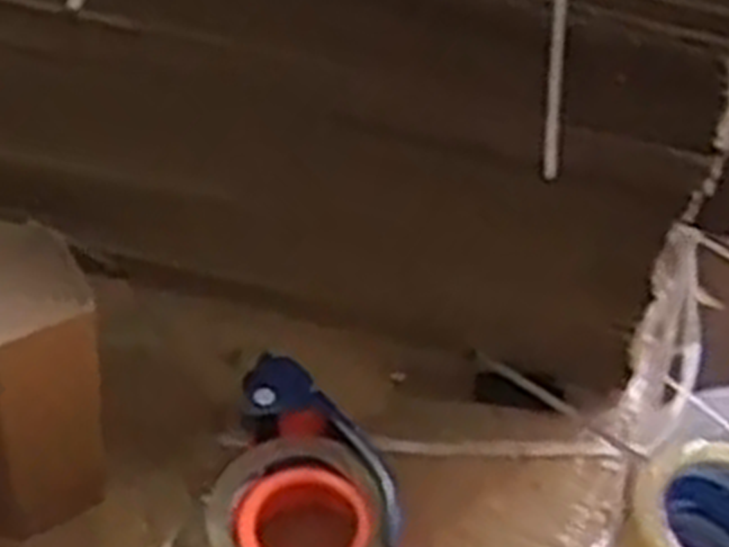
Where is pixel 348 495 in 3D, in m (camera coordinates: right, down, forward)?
(-0.010, 0.128, 0.796)

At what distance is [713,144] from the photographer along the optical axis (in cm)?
78.6

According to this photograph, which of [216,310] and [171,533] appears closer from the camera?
[171,533]

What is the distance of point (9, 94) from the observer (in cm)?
85.0

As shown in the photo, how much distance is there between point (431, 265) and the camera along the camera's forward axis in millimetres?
891

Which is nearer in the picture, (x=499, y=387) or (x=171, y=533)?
(x=171, y=533)

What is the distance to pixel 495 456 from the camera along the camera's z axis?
2.914 feet

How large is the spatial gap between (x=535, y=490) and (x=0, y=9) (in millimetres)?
442

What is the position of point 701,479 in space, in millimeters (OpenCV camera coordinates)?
(230, 140, 961)

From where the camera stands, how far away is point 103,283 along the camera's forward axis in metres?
0.916

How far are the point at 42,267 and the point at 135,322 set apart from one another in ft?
0.619

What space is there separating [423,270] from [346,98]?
0.159 metres

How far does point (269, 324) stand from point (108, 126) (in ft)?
0.576

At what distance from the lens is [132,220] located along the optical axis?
2.971 feet

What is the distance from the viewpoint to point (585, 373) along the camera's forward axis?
0.945 meters

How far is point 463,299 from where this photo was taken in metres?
0.912

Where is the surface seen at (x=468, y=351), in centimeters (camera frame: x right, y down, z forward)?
(7.1, 5.3, 94.3)

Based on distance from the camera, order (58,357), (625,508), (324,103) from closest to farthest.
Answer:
(58,357), (324,103), (625,508)

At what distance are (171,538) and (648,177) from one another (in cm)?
35.4

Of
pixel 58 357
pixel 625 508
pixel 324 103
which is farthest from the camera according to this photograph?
pixel 625 508

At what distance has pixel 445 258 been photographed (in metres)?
0.887

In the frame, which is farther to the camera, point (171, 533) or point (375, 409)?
point (375, 409)

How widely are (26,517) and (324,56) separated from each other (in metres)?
0.309
